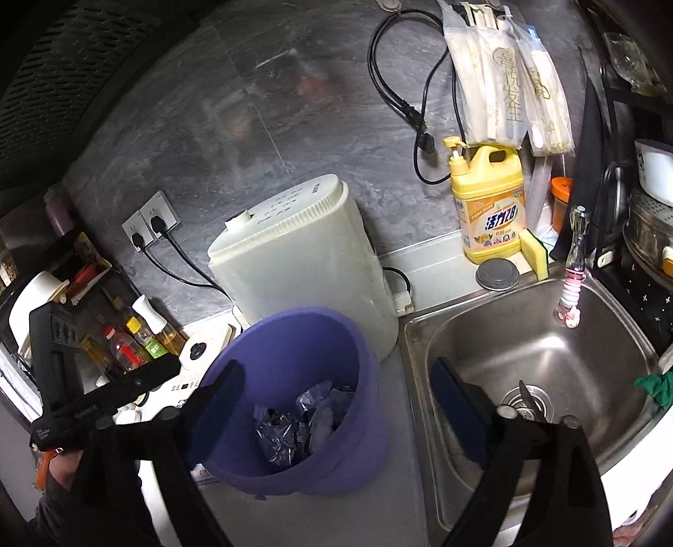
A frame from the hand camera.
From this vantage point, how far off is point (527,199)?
about 381 millimetres
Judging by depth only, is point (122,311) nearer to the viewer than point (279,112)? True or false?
false
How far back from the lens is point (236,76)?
about 316 millimetres
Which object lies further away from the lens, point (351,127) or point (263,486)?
point (351,127)
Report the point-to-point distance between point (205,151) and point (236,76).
about 157 millimetres
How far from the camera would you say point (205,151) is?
about 397 millimetres
